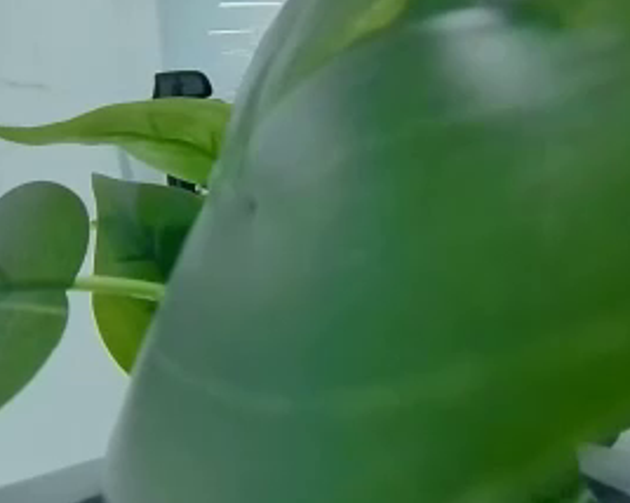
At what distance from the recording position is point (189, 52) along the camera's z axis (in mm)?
2070

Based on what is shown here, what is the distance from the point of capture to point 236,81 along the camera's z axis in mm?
2243

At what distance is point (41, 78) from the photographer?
741mm

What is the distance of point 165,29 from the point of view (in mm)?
1959
